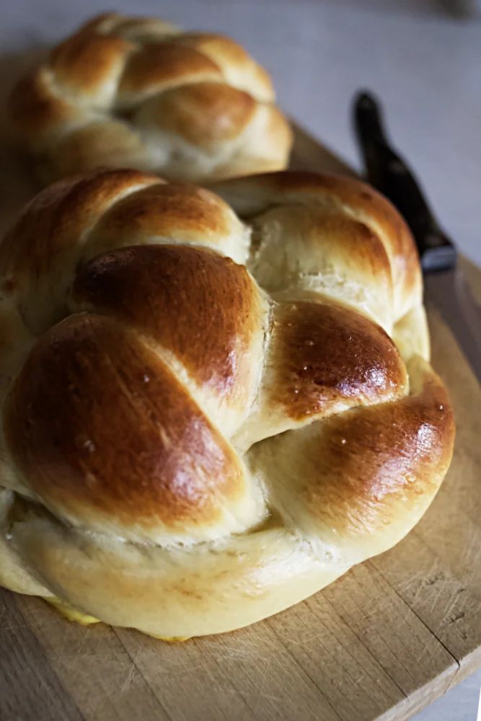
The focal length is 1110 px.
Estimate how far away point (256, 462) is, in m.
0.48
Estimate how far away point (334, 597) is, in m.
0.51
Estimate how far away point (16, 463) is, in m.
0.46
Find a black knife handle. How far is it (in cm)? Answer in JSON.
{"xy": [400, 186], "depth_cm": 66.3}
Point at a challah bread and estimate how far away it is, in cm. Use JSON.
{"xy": [149, 104], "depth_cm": 64.1}
